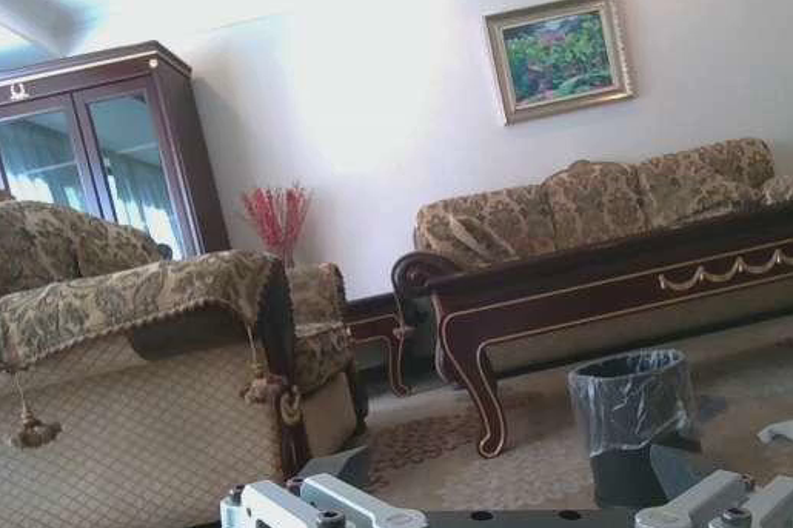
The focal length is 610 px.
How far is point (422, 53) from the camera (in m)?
3.644
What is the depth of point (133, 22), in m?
3.594
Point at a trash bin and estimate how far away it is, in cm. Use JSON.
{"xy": [630, 399], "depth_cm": 108.2}
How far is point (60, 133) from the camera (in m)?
3.238
